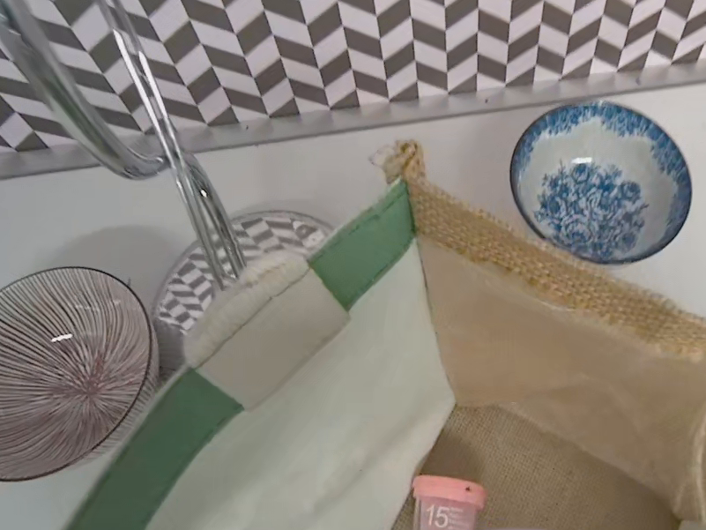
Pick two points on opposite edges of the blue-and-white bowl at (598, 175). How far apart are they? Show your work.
Actual size ≈ 13.2 cm
Edges: (519, 140), (683, 222)
Apparent size = √((683 - 519)² + (222 - 140)²) = 183 px
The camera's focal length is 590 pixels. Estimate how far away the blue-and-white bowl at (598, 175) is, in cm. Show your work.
Distance from the camera = focal length × actual size / apparent size = 590 × 13.2 / 183 = 42.6 cm
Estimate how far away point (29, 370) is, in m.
0.367
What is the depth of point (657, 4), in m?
0.467
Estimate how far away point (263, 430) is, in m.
0.193
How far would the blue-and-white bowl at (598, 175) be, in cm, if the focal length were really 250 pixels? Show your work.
Distance from the camera = focal length × actual size / apparent size = 250 × 13.2 / 183 = 18.0 cm
